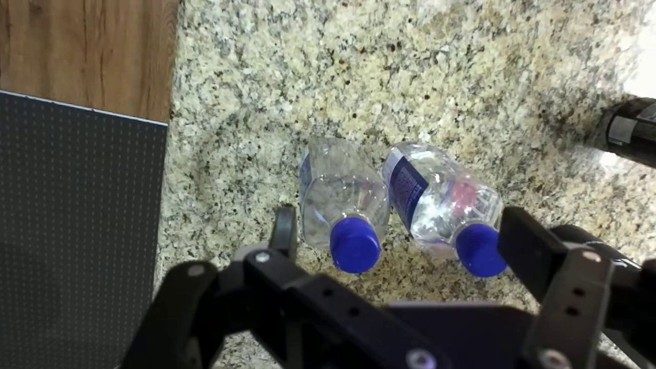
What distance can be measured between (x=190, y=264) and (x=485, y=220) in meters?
0.211

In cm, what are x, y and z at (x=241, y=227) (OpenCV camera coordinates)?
(-9.7, 4.6, 41.1)

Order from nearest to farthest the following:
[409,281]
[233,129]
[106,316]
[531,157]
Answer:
[233,129] < [531,157] < [409,281] < [106,316]

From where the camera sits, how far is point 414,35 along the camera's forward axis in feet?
1.162

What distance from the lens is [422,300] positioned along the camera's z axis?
46.4cm

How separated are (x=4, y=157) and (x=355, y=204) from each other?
1.407m

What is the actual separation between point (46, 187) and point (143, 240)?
343 millimetres

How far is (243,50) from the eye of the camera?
0.348 metres

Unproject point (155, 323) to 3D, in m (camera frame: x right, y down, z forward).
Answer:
(-0.040, 0.032, 0.086)

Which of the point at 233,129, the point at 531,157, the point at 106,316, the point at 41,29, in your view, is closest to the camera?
the point at 233,129

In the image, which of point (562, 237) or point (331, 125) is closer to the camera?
point (331, 125)

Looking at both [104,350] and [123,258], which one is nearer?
[123,258]

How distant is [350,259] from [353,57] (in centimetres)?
21.1

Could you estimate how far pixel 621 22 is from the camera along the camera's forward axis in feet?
1.194

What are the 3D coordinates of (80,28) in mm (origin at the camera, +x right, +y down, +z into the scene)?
(-720, -452, 1085)

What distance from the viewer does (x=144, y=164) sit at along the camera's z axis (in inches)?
48.38

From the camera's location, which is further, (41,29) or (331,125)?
(41,29)

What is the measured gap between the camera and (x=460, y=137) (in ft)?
1.289

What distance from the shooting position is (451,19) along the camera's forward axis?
35.1 centimetres

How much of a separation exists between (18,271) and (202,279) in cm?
165.7

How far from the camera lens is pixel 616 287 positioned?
11.0 cm

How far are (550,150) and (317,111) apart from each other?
255 mm

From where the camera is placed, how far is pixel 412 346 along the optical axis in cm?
7.2
